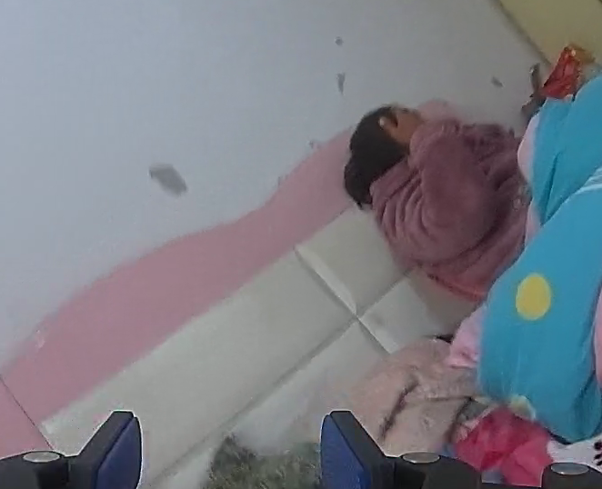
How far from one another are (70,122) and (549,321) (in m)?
1.064

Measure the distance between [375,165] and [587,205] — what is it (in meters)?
0.702

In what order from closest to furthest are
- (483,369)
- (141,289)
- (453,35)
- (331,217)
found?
1. (483,369)
2. (141,289)
3. (331,217)
4. (453,35)

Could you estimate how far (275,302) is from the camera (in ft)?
4.415

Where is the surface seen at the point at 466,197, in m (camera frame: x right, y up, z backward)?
(0.308, 0.087, -1.244)

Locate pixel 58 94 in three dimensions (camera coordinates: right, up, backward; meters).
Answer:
(-0.526, 0.333, -1.408)

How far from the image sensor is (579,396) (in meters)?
0.726

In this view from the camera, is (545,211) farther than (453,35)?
No

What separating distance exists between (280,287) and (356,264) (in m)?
0.193

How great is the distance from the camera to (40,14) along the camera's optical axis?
147.4cm

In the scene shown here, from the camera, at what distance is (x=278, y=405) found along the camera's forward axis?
123.2 centimetres

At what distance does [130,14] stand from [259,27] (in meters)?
0.358

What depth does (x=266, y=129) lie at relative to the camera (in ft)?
5.341

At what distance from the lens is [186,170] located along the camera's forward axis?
1476mm

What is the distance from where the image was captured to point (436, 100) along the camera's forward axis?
1991 millimetres

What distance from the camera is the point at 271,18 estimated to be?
71.24 inches

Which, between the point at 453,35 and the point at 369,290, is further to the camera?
the point at 453,35

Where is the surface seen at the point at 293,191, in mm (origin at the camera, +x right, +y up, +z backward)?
(-16, 117, -1510)

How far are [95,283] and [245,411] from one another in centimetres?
36.6

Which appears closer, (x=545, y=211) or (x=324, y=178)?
(x=545, y=211)

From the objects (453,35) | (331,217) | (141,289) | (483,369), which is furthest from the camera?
(453,35)

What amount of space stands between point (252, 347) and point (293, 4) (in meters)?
1.067

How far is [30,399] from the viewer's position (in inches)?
42.10
